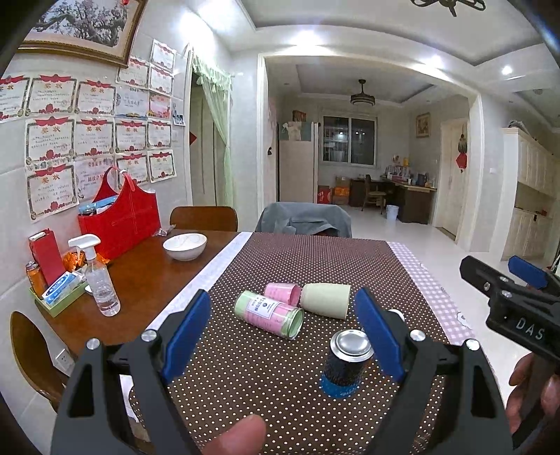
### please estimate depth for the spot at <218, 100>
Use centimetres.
Looks like 184.9 centimetres.

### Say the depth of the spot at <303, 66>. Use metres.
It's 2.698 metres away.

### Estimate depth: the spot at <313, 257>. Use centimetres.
It's roughly 74.7 centimetres from the lens.

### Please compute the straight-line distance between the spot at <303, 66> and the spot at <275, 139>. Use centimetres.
approx 141.1 centimetres

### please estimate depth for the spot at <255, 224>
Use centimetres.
That's 270.2 centimetres.

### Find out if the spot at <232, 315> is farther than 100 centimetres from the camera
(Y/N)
N

